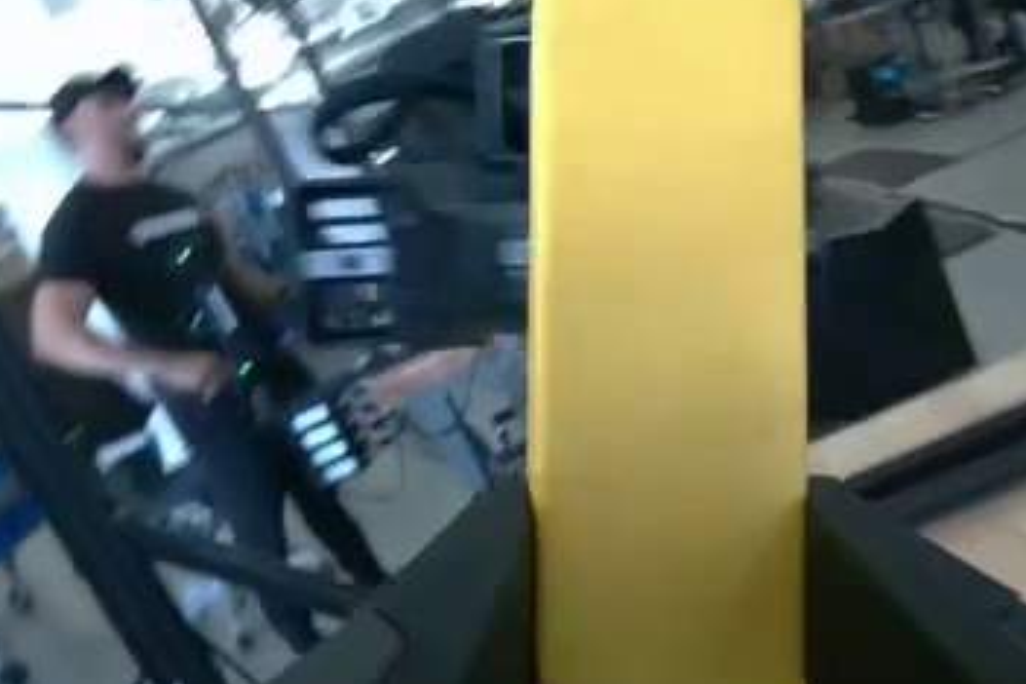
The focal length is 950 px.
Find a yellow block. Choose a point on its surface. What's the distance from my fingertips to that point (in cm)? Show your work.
Where the fingertips would meet: pixel (676, 517), depth ~ 10.9 cm
Yellow block: pixel (667, 381), depth ~ 9.4 cm
Ahead = object depth - fingertip depth = 9.4 - 10.9 = -1.5 cm
Right of the fingertips ~ -0.2 cm
Down from the fingertips ~ -1.6 cm
Distance = sqrt(ahead**2 + right**2 + down**2) = sqrt((-1.5)**2 + (-0.2)**2 + (-1.6)**2) = 2.2 cm
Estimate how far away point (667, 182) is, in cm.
9.6
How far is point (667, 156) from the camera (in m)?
0.096
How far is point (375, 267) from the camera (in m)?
0.317
